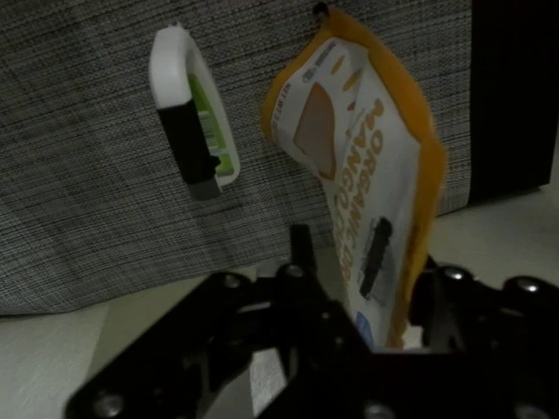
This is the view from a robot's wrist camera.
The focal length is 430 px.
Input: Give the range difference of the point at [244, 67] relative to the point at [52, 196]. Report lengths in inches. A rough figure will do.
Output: Around -2 inches
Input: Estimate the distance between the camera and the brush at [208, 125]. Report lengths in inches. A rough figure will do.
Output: Around 10 inches
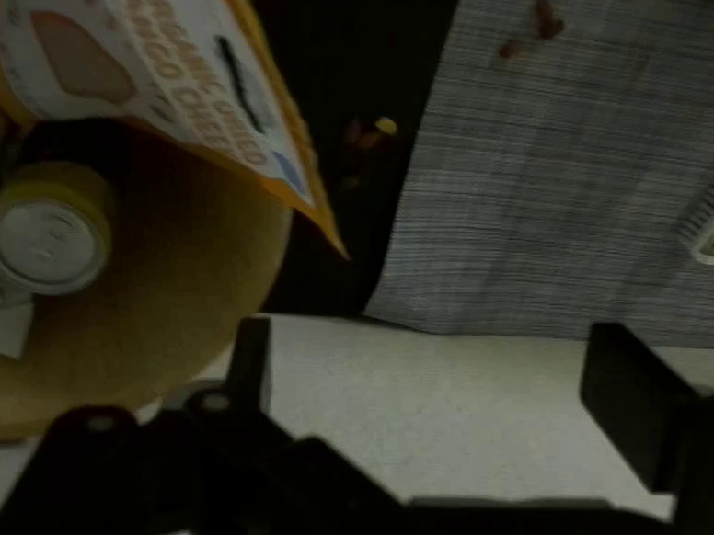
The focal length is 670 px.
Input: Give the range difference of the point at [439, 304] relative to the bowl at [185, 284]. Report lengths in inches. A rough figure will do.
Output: Around 7 inches
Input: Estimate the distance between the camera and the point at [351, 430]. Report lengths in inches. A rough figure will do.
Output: Around 19 inches
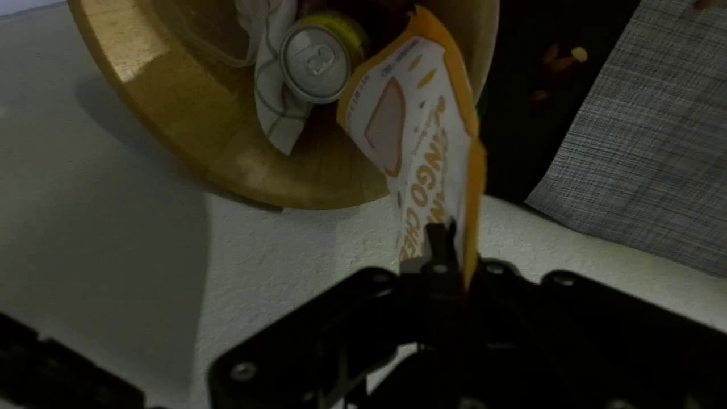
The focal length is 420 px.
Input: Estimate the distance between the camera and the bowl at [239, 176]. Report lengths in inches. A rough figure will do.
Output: Around 15 inches
